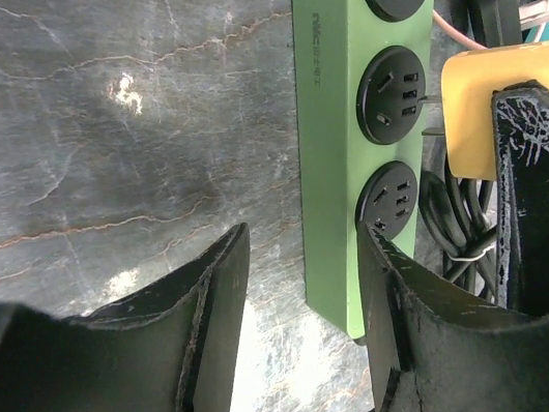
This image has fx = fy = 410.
Operator question: is the green power strip to the gripper's left in this view?
no
Operator question: is the black plug to the gripper's left in this view?
no
